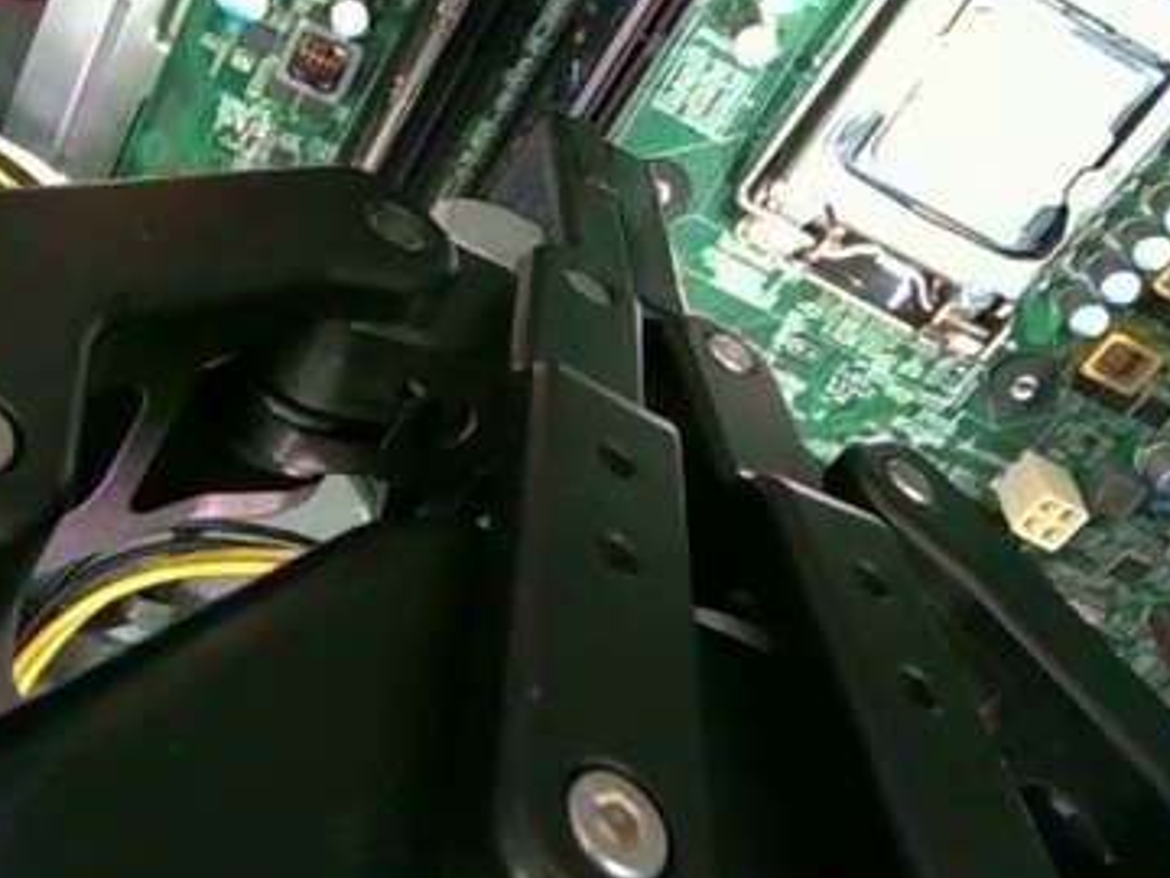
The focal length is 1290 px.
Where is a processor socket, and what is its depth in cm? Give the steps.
Location: (996, 95)
Edge pixels: (859, 30), (1103, 204)
Span in the image = √((1103 - 859)² + (204 - 30)²) = 300 px
True span ≈ 4.8 cm
Distance = focal length × true span / span in the image = 1290 × 4.8 / 300 = 20.6 cm
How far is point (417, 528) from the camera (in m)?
0.090
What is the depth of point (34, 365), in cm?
8.2
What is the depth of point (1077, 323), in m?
0.212
